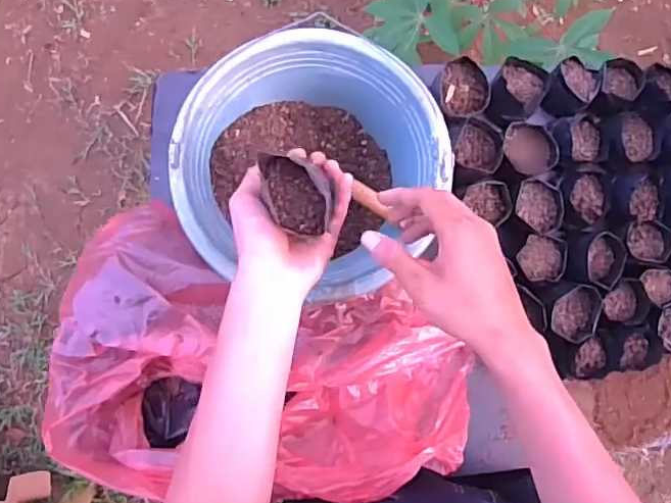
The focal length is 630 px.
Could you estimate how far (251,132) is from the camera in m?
0.644

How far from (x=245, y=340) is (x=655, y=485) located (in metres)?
1.528

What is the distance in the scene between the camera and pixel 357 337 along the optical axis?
61.4 cm

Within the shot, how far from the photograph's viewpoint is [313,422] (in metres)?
0.658

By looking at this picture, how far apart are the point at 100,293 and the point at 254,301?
0.207 m

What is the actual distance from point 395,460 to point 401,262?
0.829 feet

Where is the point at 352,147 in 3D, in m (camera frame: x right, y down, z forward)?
(0.018, -0.116, 0.695)

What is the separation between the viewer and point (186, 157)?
57.7cm

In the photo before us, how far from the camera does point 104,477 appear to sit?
0.560 metres

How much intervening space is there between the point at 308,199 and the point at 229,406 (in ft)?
0.548

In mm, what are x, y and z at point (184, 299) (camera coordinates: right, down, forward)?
(-148, 48, 606)

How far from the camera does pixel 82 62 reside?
1503 mm

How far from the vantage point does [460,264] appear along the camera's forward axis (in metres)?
0.430

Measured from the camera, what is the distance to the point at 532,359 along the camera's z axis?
414 millimetres

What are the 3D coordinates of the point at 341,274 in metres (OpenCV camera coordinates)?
(0.006, 0.021, 0.593)

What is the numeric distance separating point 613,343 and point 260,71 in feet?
1.623

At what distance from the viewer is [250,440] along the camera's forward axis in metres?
0.435
